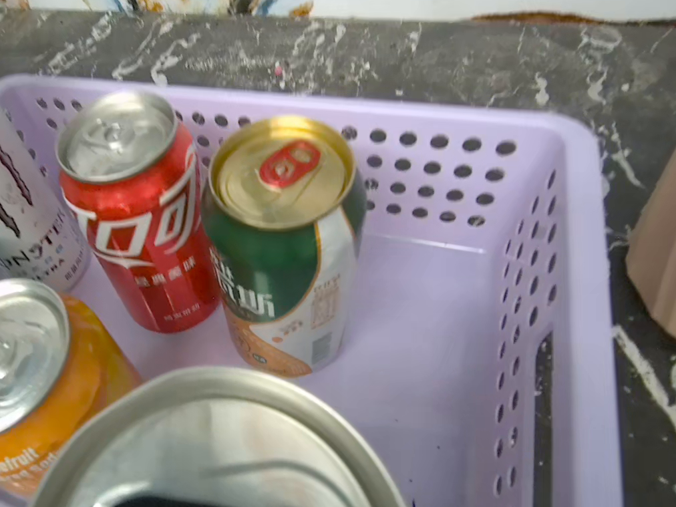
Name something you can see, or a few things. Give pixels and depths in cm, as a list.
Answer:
- basket (572, 310): 18.2 cm

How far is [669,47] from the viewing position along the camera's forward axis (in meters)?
0.424

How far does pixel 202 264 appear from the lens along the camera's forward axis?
8.89 inches

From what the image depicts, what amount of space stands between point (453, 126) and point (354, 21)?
0.261 metres

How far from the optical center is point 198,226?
210 millimetres

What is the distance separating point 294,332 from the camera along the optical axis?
20.1 cm

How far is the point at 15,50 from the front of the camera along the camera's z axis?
0.458 m

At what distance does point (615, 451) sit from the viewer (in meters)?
0.153

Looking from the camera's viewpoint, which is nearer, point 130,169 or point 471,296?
point 130,169

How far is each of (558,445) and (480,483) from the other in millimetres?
65

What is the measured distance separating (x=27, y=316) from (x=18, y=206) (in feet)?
0.407

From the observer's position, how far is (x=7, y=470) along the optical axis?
0.371 feet

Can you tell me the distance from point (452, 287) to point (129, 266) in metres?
0.182

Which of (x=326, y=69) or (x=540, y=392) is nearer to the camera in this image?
(x=540, y=392)

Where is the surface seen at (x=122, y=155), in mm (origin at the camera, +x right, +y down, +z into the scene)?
(-92, -40, 181)

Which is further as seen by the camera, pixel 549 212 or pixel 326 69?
pixel 326 69

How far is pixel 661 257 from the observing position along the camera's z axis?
25.8 cm

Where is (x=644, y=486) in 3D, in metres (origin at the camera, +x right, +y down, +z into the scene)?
(0.129, 0.097, 0.230)
